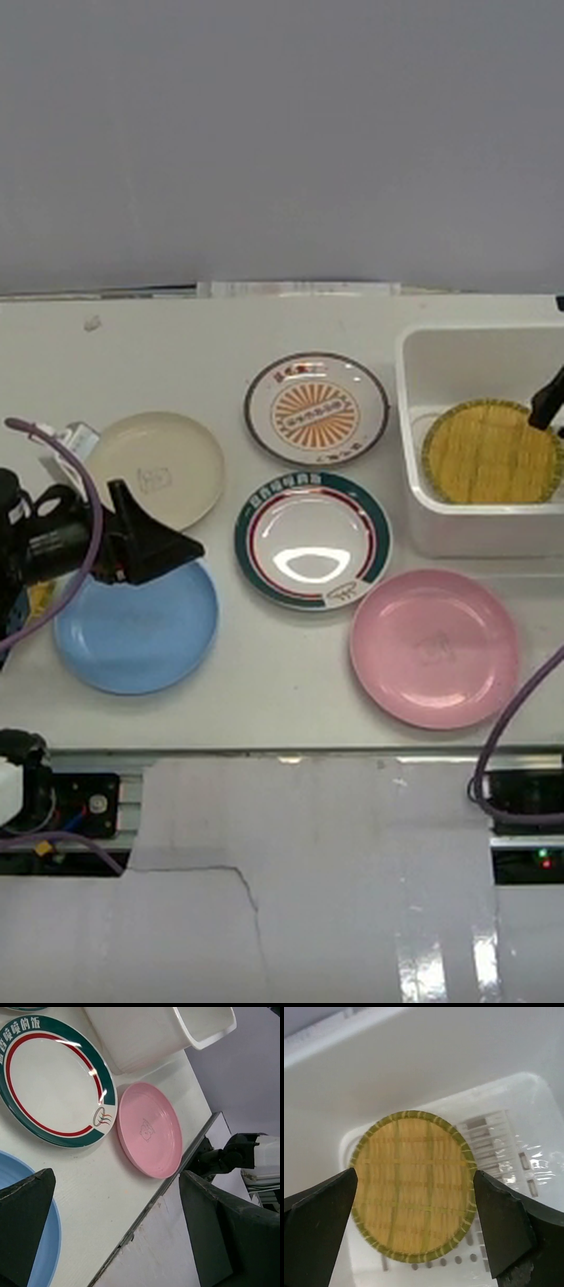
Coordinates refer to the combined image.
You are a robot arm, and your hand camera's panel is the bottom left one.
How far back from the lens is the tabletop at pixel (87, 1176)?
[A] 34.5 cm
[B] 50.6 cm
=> A
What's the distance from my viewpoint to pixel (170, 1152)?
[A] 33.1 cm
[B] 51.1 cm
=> B
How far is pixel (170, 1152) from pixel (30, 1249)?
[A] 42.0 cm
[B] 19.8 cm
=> A
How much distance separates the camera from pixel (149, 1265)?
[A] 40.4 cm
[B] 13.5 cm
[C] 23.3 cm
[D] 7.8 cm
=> A
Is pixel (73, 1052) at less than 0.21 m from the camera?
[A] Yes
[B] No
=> B
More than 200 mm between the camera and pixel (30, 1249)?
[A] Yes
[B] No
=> B
